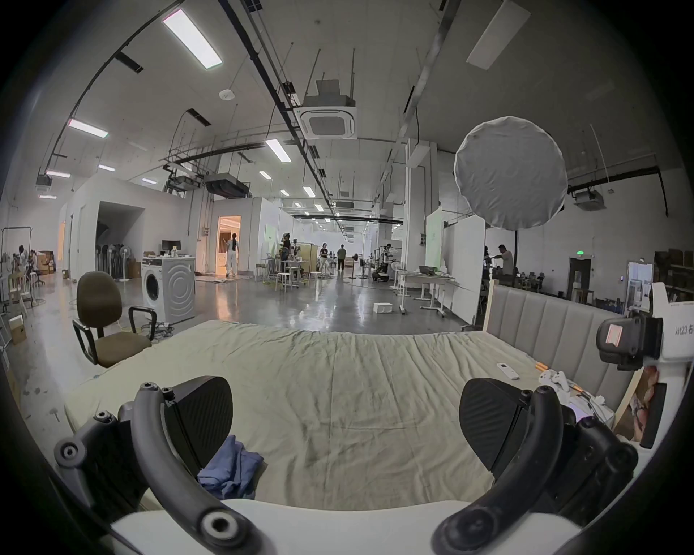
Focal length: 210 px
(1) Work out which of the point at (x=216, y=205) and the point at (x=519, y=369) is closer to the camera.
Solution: the point at (x=519, y=369)
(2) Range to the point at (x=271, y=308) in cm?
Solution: 368 cm
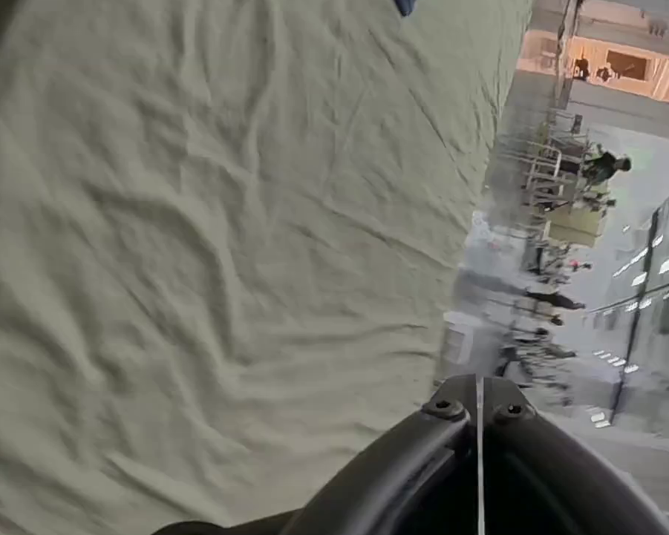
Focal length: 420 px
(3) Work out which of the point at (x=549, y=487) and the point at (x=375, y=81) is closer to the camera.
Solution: the point at (x=549, y=487)
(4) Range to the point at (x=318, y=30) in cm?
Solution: 36 cm
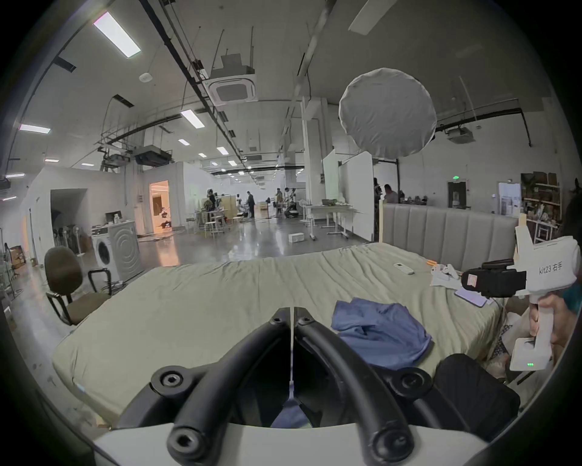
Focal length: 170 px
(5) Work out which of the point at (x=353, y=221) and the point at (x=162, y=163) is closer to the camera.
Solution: the point at (x=353, y=221)
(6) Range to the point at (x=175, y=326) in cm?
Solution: 49 cm
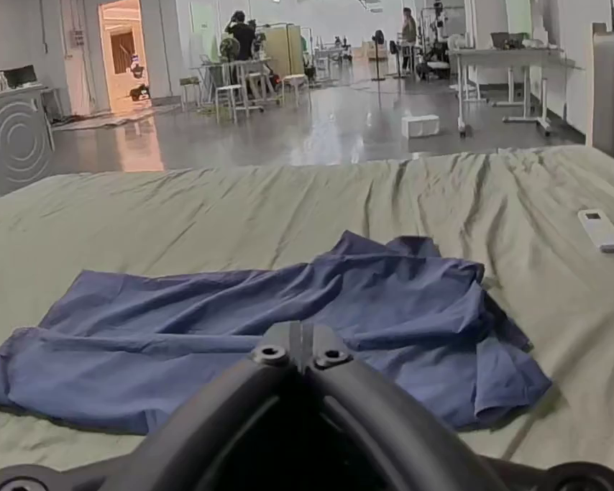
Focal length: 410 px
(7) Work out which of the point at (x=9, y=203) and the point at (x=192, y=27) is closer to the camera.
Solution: the point at (x=9, y=203)
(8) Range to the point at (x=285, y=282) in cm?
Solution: 61 cm
